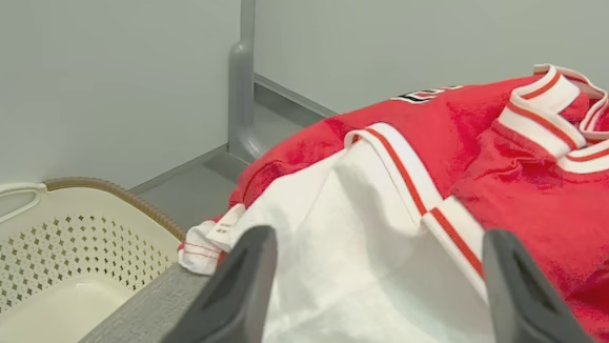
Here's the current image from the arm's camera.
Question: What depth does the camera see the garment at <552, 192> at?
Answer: 20 cm

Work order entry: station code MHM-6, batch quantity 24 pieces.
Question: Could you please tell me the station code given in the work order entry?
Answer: MHM-6

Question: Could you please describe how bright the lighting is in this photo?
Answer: Bright and fairly even

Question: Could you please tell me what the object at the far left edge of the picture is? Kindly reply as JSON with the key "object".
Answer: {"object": "basket"}

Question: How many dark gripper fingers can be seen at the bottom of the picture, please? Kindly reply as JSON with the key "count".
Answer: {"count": 2}

